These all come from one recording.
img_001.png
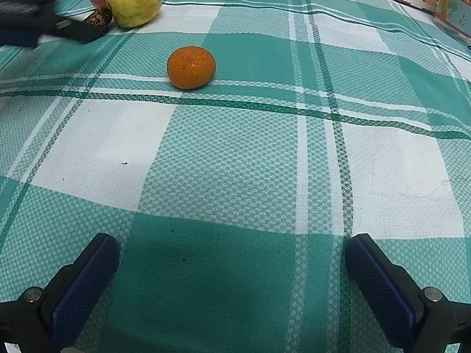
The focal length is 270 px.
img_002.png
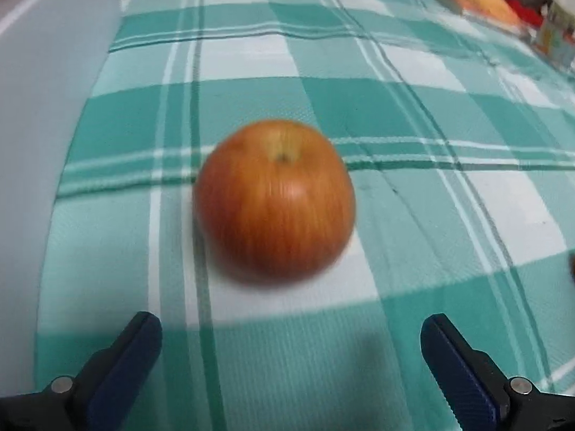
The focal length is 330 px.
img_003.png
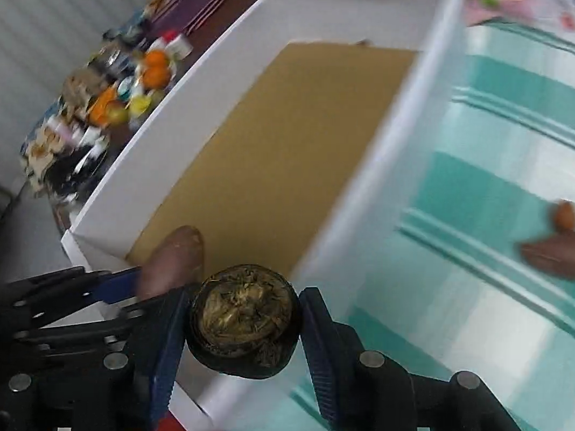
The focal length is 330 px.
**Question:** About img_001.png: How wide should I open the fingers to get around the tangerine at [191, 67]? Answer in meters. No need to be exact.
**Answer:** 0.03

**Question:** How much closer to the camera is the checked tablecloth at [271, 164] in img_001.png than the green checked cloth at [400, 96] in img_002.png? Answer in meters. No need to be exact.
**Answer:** 0.10

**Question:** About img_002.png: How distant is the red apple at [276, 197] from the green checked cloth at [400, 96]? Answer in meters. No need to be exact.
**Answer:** 0.19

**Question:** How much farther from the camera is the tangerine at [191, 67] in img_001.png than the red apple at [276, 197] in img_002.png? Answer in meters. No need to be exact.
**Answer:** 0.05

